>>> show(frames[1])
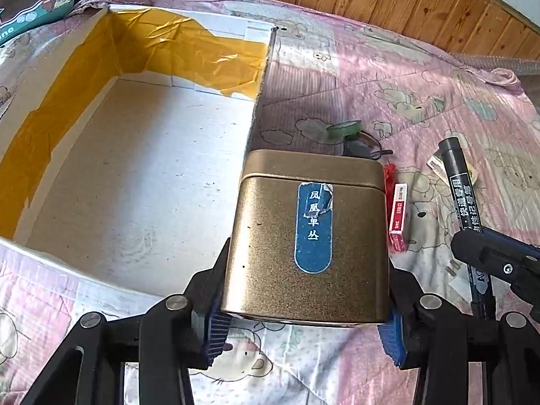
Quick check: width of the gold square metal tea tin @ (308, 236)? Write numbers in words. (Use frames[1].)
four centimetres
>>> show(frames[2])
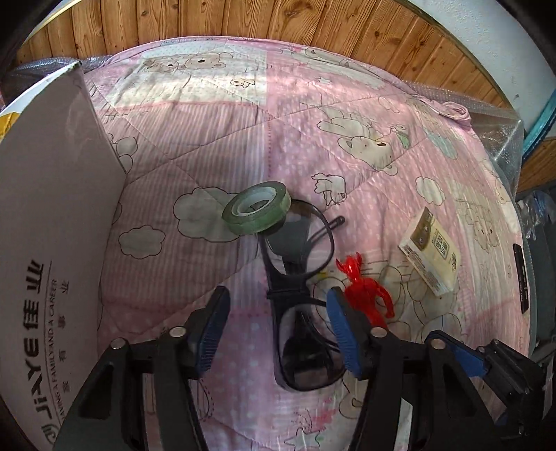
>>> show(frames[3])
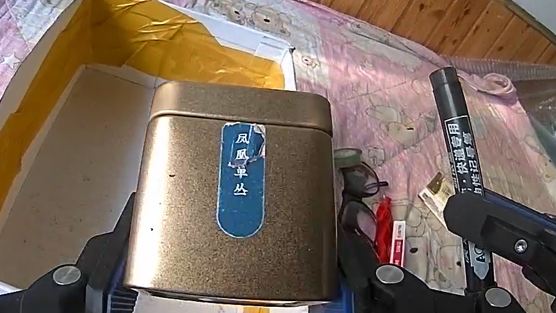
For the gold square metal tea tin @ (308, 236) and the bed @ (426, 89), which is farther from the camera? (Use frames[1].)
the bed
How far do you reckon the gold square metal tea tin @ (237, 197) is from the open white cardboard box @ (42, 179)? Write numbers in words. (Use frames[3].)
thirty-one centimetres
